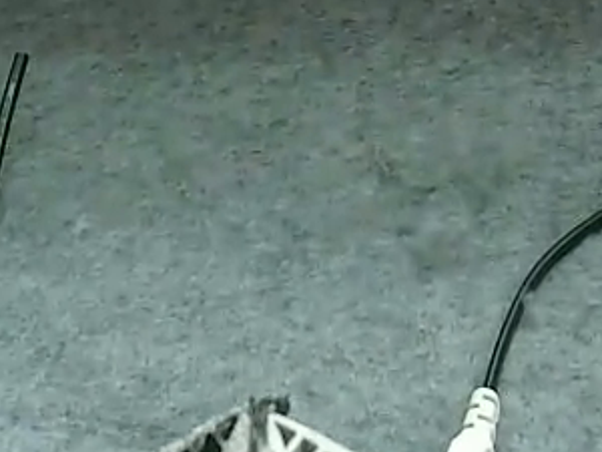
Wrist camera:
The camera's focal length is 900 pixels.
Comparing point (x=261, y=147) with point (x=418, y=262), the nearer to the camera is point (x=418, y=262).
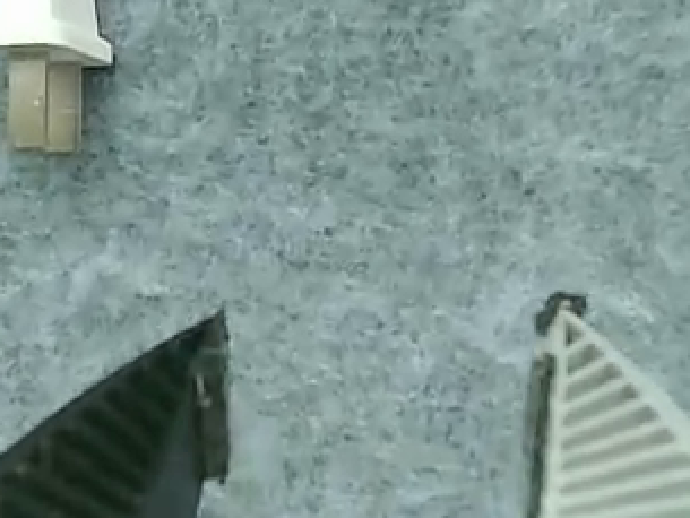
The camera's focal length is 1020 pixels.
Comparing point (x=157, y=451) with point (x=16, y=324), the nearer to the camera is point (x=157, y=451).
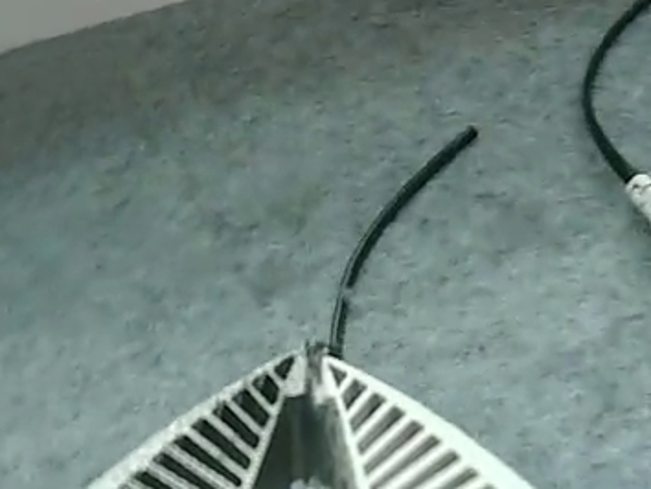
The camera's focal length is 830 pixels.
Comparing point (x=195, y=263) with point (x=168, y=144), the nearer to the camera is point (x=195, y=263).
